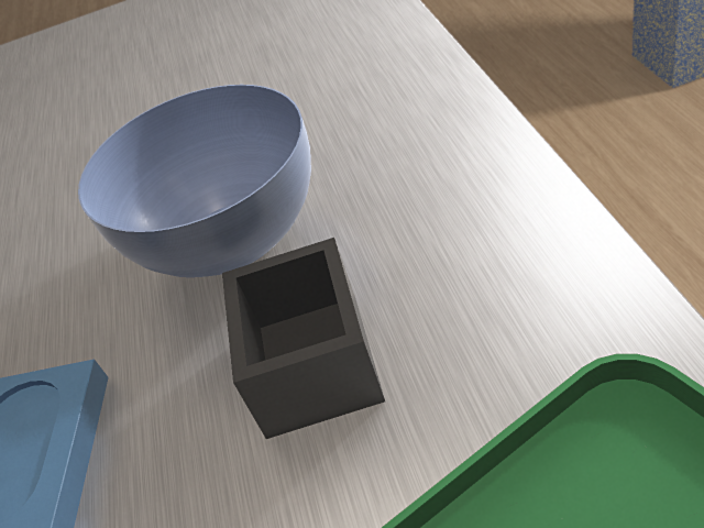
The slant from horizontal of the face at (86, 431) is 90°.
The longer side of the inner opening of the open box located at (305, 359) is 66 millimeters.
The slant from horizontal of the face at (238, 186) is 38°.
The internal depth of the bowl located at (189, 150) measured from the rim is 75 millimeters.
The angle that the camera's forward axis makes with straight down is 47°.
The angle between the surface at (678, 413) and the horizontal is 0°.
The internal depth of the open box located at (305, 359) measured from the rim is 44 millimeters.
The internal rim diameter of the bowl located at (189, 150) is 148 millimeters.
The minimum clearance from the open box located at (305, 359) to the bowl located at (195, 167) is 19 millimeters.
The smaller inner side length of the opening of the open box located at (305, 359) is 52 millimeters.
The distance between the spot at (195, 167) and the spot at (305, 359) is 241 millimeters.
